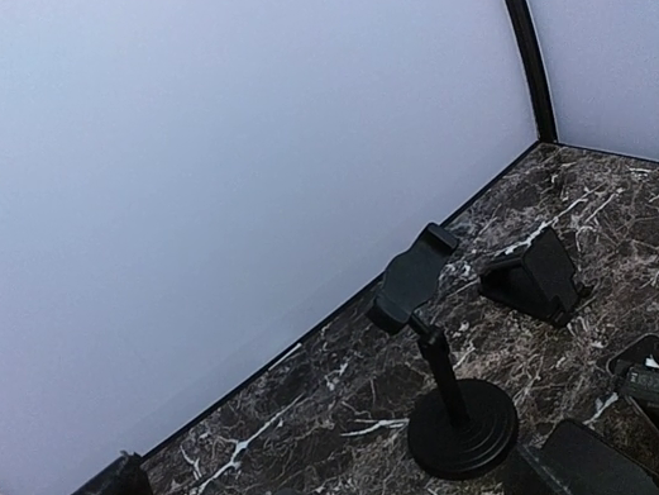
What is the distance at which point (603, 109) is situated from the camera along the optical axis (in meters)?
0.682

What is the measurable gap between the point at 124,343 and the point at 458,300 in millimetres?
433

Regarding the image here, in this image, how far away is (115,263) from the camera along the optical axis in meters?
0.472

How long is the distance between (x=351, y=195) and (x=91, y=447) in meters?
0.524

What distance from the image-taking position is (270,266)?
0.580m

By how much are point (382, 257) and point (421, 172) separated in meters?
0.149

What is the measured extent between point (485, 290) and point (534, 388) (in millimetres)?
160

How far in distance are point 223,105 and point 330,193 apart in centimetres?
19.3

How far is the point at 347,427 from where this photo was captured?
1.495 feet

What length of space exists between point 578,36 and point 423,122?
1.177ft

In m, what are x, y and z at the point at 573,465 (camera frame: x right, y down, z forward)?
(0.182, 0.161, 0.260)

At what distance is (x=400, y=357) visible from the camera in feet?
1.673

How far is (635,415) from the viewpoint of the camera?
1.035 ft

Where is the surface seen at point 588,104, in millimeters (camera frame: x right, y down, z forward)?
(502, -276, 706)

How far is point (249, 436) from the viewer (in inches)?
19.55

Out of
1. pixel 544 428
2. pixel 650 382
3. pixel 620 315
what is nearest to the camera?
pixel 650 382

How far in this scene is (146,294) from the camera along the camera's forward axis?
50.2 cm

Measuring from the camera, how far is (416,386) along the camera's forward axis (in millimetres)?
464

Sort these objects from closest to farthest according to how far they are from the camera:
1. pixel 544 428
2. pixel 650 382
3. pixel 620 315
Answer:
1. pixel 650 382
2. pixel 544 428
3. pixel 620 315

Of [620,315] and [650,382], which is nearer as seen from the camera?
[650,382]

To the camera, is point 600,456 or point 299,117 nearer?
point 600,456

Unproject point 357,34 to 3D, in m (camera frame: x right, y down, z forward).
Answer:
(0.040, -0.294, 0.553)

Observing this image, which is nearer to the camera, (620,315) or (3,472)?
(620,315)
